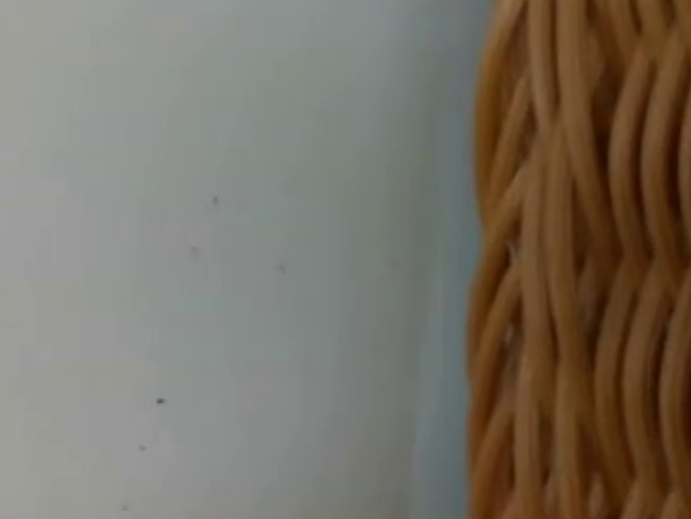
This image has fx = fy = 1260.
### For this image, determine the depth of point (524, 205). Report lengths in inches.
It's about 6.0 in away.

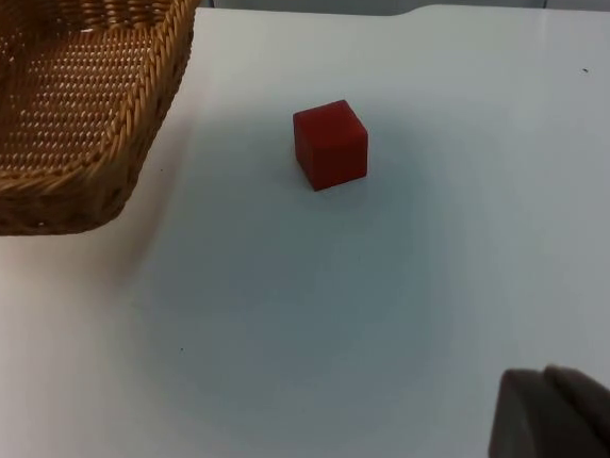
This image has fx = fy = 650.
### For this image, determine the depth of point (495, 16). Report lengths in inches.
It's about 28.8 in away.

